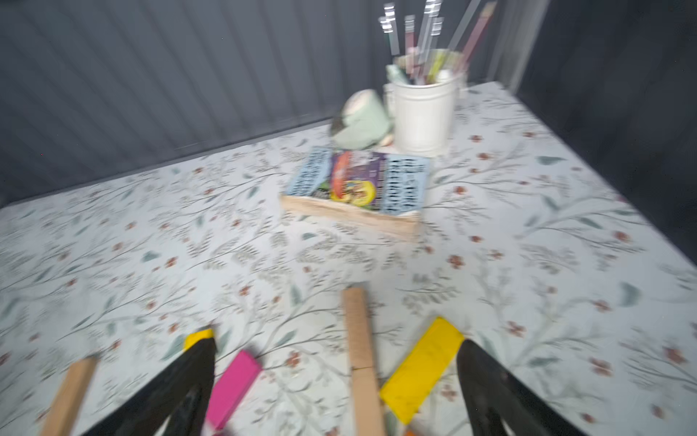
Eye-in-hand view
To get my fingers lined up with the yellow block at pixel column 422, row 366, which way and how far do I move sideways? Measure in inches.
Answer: 3.0 right
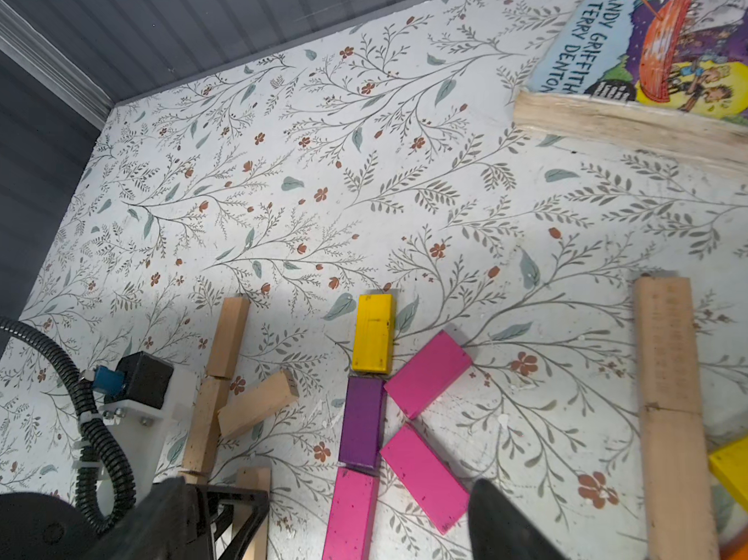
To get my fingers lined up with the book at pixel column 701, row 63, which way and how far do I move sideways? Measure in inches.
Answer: 9.8 right
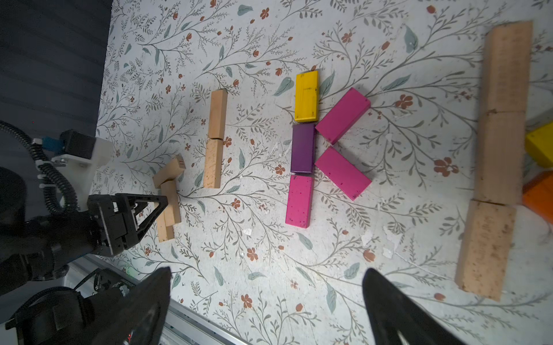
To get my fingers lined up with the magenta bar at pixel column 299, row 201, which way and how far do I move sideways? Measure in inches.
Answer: 1.5 right
